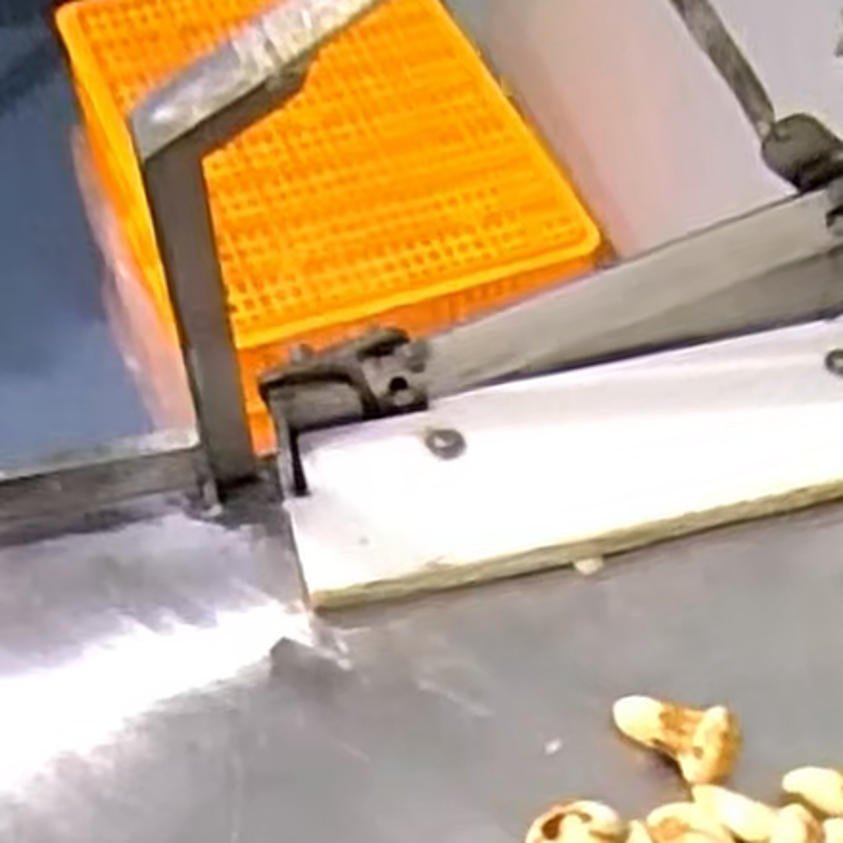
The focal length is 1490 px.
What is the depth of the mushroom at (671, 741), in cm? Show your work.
Endpoints: (612, 722), (740, 738)
True span ≈ 5.2 cm
Span in pixels = √((740 − 612)² + (738 − 722)²) = 129 px
Depth = focal length × true span ÷ span in pixels = 1490 × 5.2 ÷ 129 = 60.1 cm
